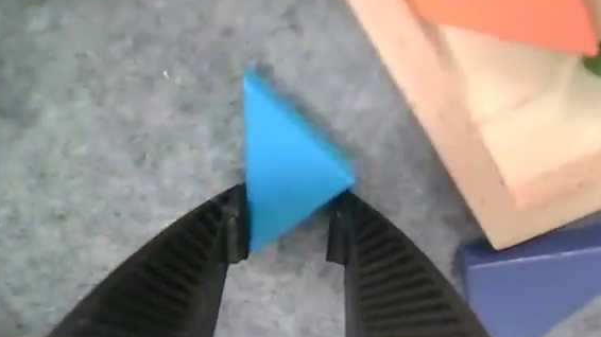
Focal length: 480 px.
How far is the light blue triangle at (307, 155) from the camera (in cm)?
11.5
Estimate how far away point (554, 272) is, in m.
0.121
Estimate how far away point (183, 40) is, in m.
0.102
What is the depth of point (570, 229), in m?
0.124
